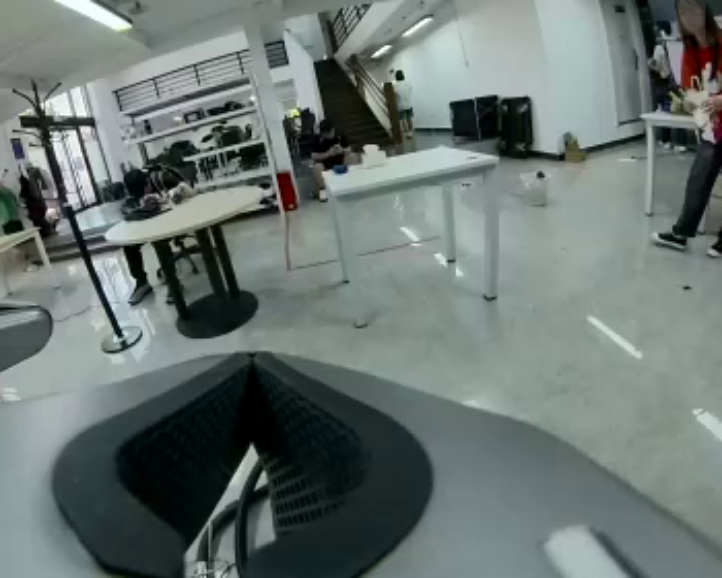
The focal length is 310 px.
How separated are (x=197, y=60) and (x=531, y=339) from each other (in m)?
5.93

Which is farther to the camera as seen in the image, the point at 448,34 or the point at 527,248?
the point at 448,34

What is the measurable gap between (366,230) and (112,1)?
3241 mm

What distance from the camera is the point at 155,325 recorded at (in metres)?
1.74

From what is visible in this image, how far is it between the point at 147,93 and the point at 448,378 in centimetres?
613.3

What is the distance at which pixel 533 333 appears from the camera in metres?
1.43

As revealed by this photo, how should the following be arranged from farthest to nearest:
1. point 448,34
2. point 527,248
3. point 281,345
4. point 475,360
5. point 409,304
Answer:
1. point 448,34
2. point 527,248
3. point 409,304
4. point 281,345
5. point 475,360

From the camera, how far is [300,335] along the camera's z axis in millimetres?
1617

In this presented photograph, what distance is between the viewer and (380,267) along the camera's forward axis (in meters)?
2.13

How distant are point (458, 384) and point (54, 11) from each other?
153.30 inches

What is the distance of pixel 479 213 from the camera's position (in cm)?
268.7

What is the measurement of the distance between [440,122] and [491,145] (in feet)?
5.45

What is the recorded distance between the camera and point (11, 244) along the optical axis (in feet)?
5.62

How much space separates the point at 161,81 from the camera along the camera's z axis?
3918mm

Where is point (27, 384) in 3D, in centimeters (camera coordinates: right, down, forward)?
(-183.4, 71.9, 118.3)

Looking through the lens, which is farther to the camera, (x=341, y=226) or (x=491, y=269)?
(x=491, y=269)

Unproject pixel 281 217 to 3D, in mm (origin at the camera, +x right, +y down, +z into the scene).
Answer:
(-890, -803, 3440)

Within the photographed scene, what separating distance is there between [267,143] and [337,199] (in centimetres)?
239.6

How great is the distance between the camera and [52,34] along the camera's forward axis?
1342mm

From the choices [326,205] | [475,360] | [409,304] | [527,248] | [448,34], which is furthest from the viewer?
[448,34]

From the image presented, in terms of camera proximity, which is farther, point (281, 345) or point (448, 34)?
point (448, 34)

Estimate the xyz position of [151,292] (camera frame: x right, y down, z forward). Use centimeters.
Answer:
(-163.6, 9.6, 214.0)

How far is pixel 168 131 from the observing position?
2.81m
